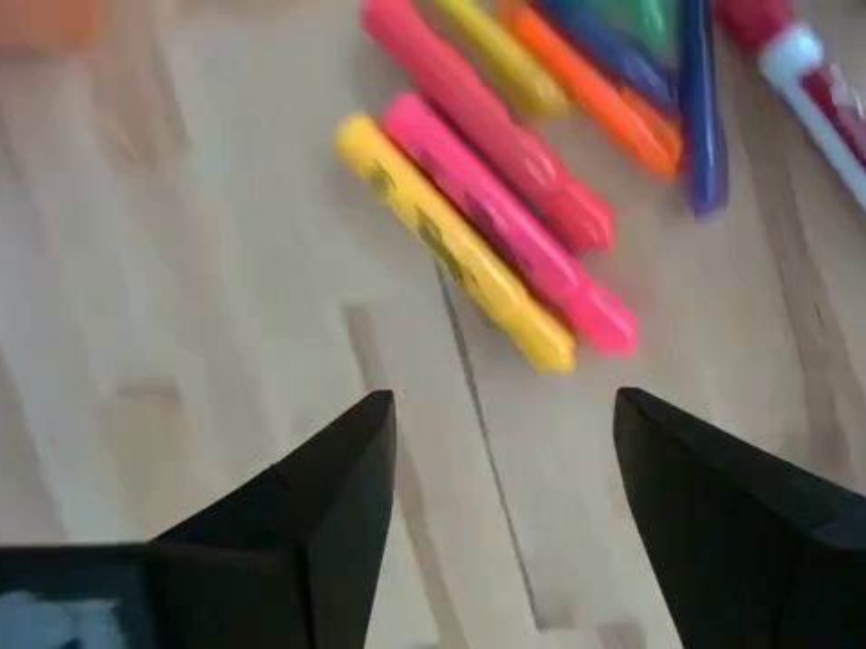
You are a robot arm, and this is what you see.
Question: Shove the yellow marker at (368, 152) toward the pink dry-erase marker at (598, 314): does it go right or left in this picture?
Answer: right

Question: With sorted(objs, key=lambda o: o.x), would the orange marker at (641, 128) appear before or after a detection at the image's centre column?
Answer: after

Question: If the yellow marker at (368, 152) started tipping sideways toward the orange marker at (641, 128), which side of the yellow marker at (368, 152), right or left as the camera sees it, would need a brace?
Answer: right

